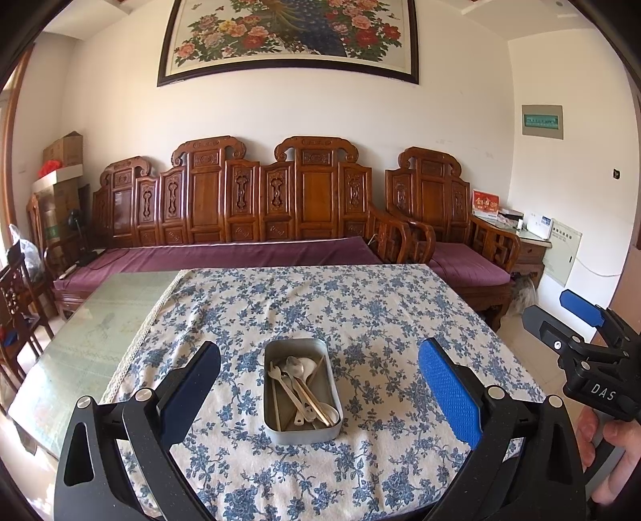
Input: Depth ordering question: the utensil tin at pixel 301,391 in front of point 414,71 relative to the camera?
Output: yep
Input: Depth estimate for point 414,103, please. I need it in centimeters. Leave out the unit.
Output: 132.4
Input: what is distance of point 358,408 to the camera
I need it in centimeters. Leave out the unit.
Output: 39.6
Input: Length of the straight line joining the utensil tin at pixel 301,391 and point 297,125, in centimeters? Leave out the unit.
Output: 148.7
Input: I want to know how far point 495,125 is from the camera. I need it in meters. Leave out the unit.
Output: 1.385
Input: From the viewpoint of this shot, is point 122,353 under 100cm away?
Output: yep
